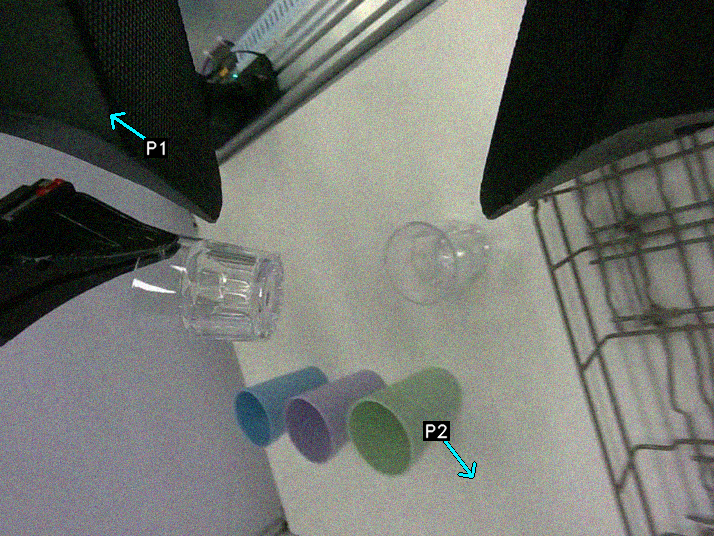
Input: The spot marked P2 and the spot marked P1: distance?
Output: Approximately 57.8 cm.
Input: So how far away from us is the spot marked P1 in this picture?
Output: Approximately 8.0 cm.
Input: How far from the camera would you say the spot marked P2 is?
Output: Approximately 54.1 cm.
